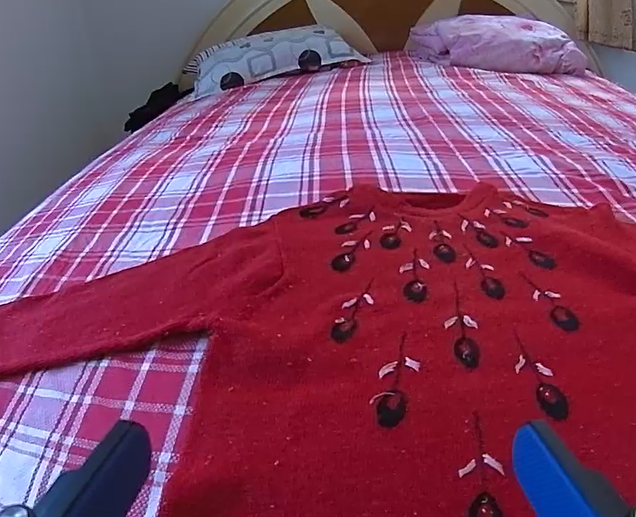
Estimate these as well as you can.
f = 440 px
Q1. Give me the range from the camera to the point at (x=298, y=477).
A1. I'd say 21.3 cm.

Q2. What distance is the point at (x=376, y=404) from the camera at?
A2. Approximately 25.1 cm.

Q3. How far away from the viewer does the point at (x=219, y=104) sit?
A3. Maybe 116.1 cm.

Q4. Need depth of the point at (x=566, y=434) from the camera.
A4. 20.6 cm from the camera.

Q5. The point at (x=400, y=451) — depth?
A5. I'd estimate 22.0 cm.

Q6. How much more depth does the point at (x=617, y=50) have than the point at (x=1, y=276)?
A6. By about 105.4 cm.

